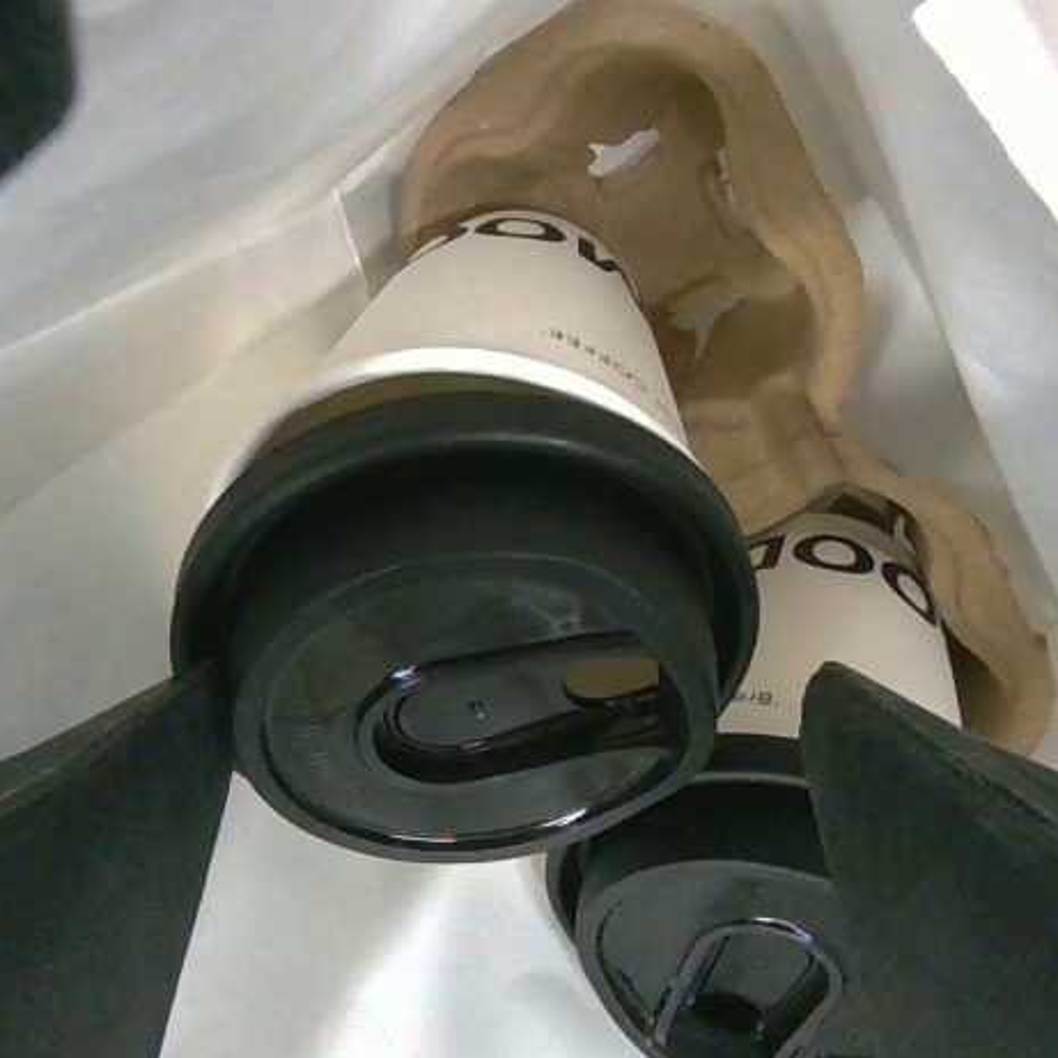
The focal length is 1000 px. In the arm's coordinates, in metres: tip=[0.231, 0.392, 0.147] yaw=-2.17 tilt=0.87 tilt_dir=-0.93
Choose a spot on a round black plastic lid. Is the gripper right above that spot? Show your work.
Round black plastic lid: at (421, 579)
Where the gripper would land: (516, 684)
Offset right in the picture ≈ -0.020 m
Offset up in the picture ≈ 0.018 m
Picture right, in the arm's axes = (cos(yaw), sin(yaw)) = (cos(-2.17), sin(-2.17)) = (-0.564, -0.826)
Picture up, in the arm's axes = (-sin(yaw), cos(yaw)) = (0.826, -0.564)
Move = offset right · picture right + offset up · picture up = -0.020 · (-0.564, -0.826) + 0.018 · (0.826, -0.564) = (0.026, 0.006) m
New position = tip + move = (0.231, 0.392) + (0.026, 0.006) = (0.257, 0.398) m
Length of the move = √(0.026² + 0.006²) = 0.027 m
Lined up (within 0.02 m)? 0.027 ≥ 0.02, so no
